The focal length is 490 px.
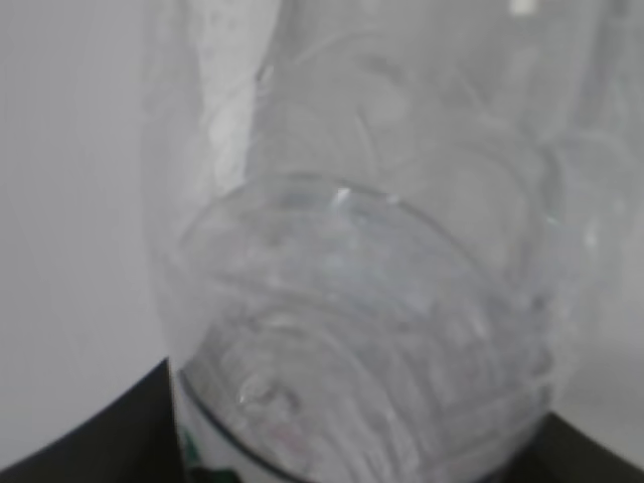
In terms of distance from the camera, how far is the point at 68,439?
0.243 ft

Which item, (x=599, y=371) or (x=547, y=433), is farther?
(x=599, y=371)

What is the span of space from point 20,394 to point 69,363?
30mm

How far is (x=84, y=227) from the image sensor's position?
32.5 cm

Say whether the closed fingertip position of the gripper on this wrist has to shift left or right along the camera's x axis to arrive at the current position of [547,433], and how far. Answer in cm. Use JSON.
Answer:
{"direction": "right", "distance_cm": 3.3}

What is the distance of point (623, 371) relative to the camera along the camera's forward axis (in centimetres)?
18.7

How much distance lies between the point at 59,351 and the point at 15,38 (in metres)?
0.197

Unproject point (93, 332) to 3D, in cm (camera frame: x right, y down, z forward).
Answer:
(-14.6, 6.8, 31.7)

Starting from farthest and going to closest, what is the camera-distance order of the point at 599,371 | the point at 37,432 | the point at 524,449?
the point at 37,432
the point at 599,371
the point at 524,449

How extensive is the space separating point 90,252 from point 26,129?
0.085 m

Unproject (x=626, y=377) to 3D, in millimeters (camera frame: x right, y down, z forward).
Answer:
(114, 57, 186)

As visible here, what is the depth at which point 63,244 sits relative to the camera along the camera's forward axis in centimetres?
31.7

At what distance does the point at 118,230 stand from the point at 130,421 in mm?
276

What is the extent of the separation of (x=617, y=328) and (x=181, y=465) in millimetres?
165

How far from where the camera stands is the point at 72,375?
311 mm

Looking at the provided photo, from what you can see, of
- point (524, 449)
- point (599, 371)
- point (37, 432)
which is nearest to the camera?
point (524, 449)

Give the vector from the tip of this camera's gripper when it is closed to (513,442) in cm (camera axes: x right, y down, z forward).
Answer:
(2.8, 0.2, -4.2)

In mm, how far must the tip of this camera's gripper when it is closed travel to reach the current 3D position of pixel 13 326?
257

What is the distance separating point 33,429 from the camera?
0.976 feet

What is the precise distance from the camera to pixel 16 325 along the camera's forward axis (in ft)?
0.975

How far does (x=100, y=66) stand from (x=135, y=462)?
1.087 ft

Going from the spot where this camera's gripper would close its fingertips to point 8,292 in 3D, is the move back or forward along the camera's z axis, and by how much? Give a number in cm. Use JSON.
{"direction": "forward", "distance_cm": 17.6}

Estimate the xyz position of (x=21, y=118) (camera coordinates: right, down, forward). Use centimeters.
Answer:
(-18.6, -6.6, 31.0)

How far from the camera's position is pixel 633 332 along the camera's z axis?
182mm

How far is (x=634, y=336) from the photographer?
0.598 feet

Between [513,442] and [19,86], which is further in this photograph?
[19,86]
